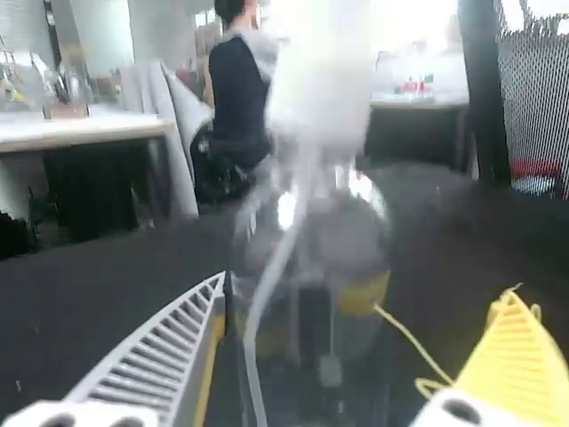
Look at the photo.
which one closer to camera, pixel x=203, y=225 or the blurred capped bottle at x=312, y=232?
blurred capped bottle at x=312, y=232
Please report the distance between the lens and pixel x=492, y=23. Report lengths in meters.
0.368
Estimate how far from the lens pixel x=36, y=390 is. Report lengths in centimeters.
17.4
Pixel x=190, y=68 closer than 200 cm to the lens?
No
